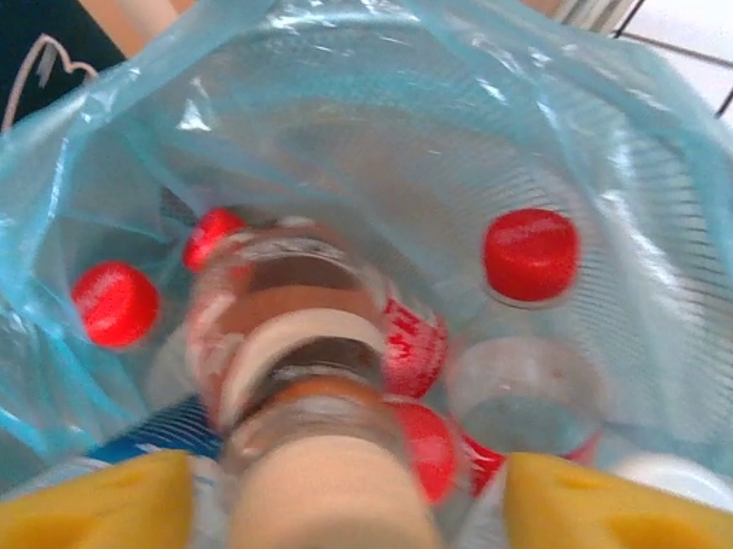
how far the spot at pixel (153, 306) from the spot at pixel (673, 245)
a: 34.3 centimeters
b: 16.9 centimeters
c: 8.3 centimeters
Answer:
b
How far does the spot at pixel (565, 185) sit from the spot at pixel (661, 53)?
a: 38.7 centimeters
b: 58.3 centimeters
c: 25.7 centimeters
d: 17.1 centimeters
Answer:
a
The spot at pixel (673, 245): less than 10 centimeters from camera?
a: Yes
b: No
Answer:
b
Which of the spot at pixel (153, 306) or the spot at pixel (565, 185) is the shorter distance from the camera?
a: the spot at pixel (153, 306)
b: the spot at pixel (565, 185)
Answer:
b
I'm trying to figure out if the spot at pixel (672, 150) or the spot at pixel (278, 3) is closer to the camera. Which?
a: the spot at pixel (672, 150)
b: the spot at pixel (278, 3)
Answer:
a
